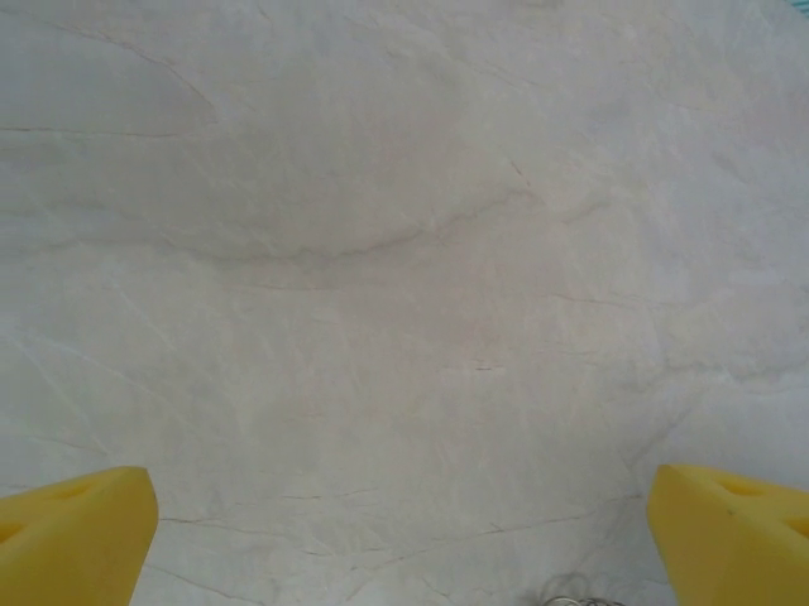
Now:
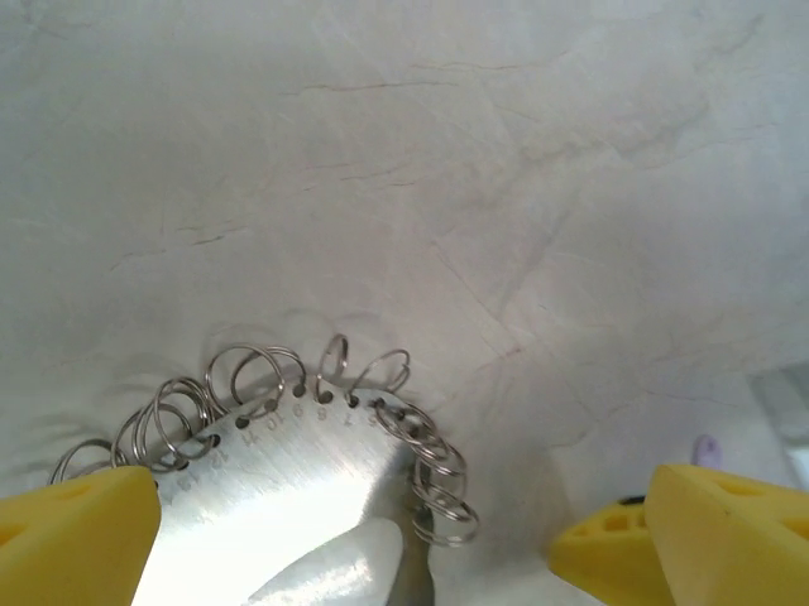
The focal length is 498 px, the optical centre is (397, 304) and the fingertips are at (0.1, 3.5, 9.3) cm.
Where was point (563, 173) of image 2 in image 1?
[691, 381]
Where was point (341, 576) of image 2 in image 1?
out of view
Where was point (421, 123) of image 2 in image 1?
[608, 328]
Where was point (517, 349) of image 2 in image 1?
[638, 493]
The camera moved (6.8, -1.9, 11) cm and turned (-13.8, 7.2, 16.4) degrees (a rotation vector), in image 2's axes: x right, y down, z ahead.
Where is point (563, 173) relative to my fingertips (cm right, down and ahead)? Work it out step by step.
Match in image 1: (691, 381)
Lens distortion: too large to triangulate
Depth ≈ 22.2 cm
Right of the camera = (x - centre x) · depth / focal length = (563 - 397) · 22.2 / 498 = 7.4 cm
Down from the camera = (y - centre y) · depth / focal length = (173 - 304) · 22.2 / 498 = -5.8 cm
From the fingertips = (right, down, depth) - fingertips = (7.4, -5.8, 22.2) - (0.1, 3.5, 9.3) = (7.3, -9.3, 12.9) cm
If I closed now, would that point be between the fingertips? no
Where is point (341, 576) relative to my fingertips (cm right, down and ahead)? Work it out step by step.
Match in image 1: out of view, so can't triangulate
Depth ≈ 16.4 cm
Right of the camera = (x - centre x) · depth / focal length = (341 - 397) · 16.4 / 498 = -1.8 cm
Down from the camera = (y - centre y) · depth / focal length = (576 - 304) · 16.4 / 498 = 9.0 cm
From the fingertips = (right, down, depth) - fingertips = (-1.8, 9.0, 16.4) - (0.1, 3.5, 9.3) = (-1.9, 5.5, 7.1) cm
If I closed now, would that point be between the fingertips? no
